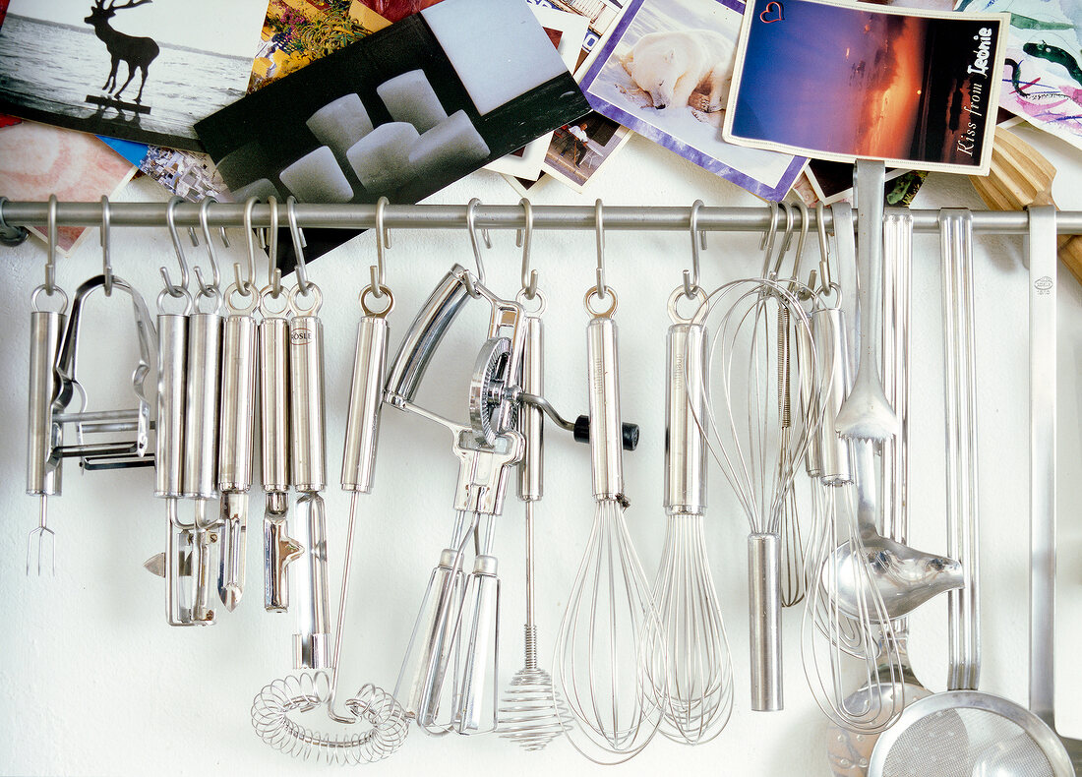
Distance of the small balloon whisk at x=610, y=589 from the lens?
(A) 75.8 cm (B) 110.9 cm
A
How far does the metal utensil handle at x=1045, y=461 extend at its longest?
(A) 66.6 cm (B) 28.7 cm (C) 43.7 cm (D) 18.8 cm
B
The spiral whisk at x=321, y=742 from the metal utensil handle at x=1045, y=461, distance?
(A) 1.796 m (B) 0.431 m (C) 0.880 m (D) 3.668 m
B
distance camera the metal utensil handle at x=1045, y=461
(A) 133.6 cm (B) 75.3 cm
B
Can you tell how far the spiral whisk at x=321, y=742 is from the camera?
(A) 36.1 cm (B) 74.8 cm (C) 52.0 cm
B
